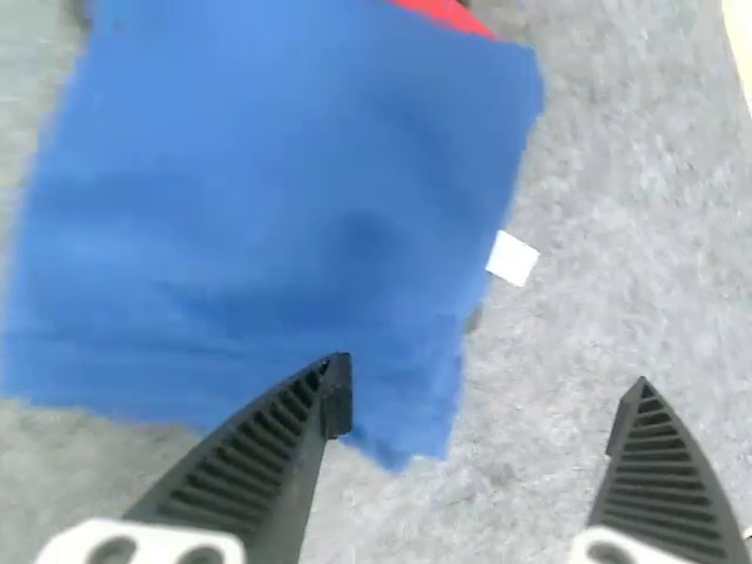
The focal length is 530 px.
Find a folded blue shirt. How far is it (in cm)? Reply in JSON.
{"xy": [269, 200], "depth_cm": 17.3}
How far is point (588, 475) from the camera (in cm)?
27.9
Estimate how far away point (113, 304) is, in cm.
17.1
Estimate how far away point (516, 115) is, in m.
0.18
